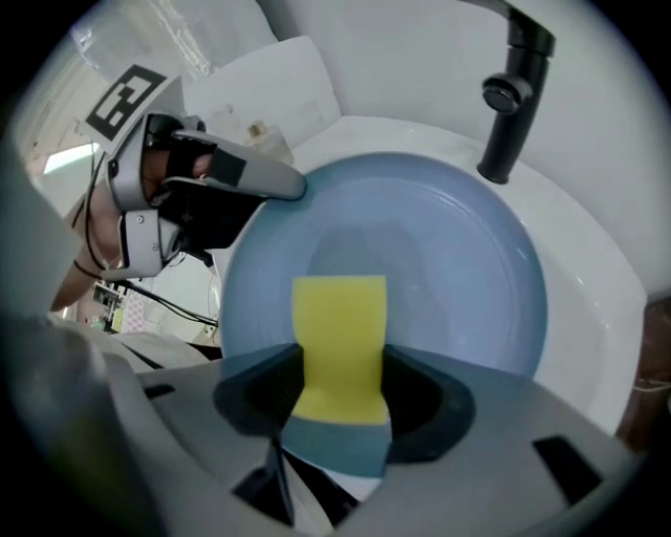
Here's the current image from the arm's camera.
The point at (356, 348) lies at roughly 8.9 centimeters from the camera.
The scrubber at (338, 342) appears at a camera distance of 9.1 centimeters.
The point at (294, 370) lies at roughly 7.9 centimeters from the camera.
Of the pair the point at (370, 328) and the point at (340, 133), the one farther out is the point at (340, 133).
Seen from the camera, the point at (303, 355) lies at a depth of 9.1 centimeters.
The point at (295, 392) lies at roughly 7.9 centimeters from the camera.
As the crow flies, the scrubber at (338, 342) to the point at (303, 355) is 2.4 centimeters.
